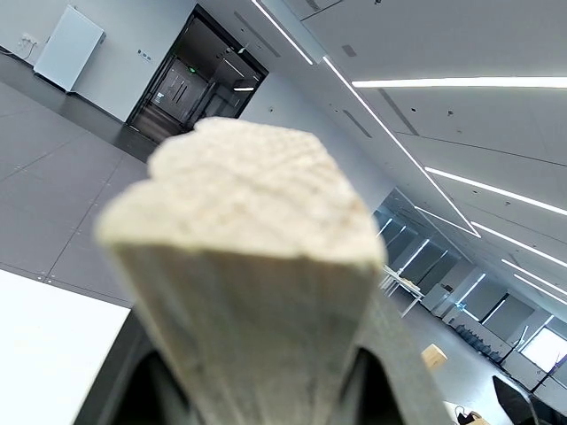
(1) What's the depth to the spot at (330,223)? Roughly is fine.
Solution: Approx. 0.05 meters.
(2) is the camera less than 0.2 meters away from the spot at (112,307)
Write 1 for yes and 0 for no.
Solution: 0
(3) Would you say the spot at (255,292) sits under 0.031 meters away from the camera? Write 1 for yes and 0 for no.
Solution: 0
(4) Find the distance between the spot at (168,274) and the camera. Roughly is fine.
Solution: Approx. 0.05 meters.
